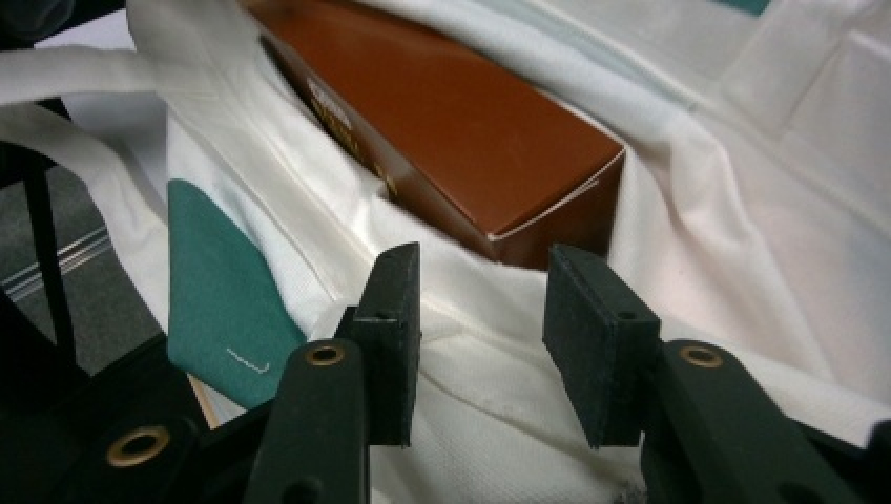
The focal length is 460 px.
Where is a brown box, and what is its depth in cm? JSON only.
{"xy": [490, 162], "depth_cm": 14.1}
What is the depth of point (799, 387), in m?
0.107
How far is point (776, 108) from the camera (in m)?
0.204
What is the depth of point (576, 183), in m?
0.133
